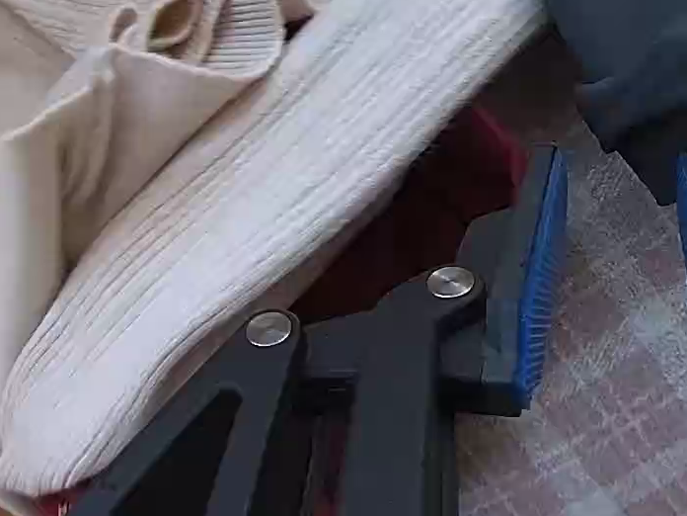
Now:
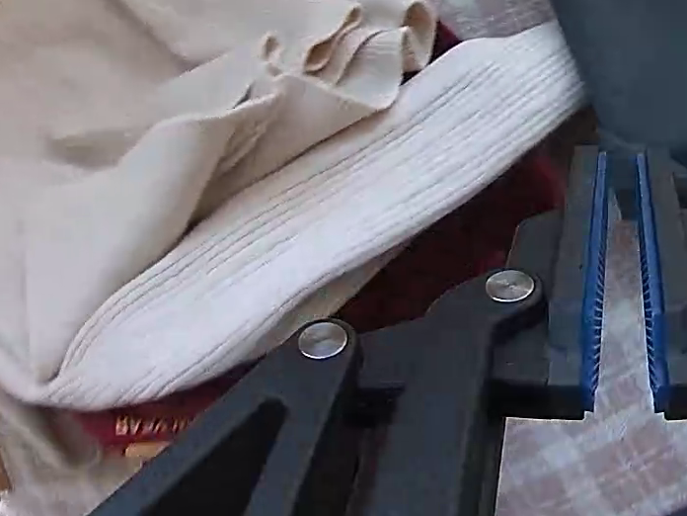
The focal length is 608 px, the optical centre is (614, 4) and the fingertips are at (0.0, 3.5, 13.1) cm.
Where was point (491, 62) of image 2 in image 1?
out of view
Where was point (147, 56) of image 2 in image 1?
[52, 65]
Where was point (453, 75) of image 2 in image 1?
[353, 11]
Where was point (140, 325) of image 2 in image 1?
[51, 391]
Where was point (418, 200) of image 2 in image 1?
[310, 201]
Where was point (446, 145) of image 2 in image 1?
[345, 114]
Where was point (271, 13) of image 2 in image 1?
out of view
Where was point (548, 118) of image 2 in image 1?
[488, 50]
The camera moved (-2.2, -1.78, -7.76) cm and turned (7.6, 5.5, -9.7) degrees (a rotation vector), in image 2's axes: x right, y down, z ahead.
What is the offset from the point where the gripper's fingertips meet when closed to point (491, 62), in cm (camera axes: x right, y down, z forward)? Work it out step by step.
Match in image 1: out of view, so can't triangulate
Estimated depth ≈ 21.9 cm
Right of the camera = (x - centre x) × depth / focal length = (491 - 614) × 21.9 / 608 = -4.4 cm
Down from the camera = (y - centre y) × depth / focal length = (62 - 4) × 21.9 / 608 = 2.1 cm
From the fingertips = (right, down, depth) - fingertips = (-4.4, 2.1, 21.9) - (0.0, 3.5, 13.1) = (-4.4, -1.4, 8.8) cm
Would closing now pinch that exact spot? no
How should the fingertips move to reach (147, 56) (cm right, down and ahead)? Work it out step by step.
Match in image 1: (52, 65)
Lens distortion: too large to triangulate
Estimated depth ≈ 20.6 cm
Right of the camera ≈ -20.3 cm
Down from the camera ≈ 2.3 cm
From the fingertips = (right, down, depth) - fingertips = (-20.3, 2.3, 20.6) - (0.0, 3.5, 13.1) = (-20.3, -1.2, 7.5) cm
Would closing now pinch that exact spot? no
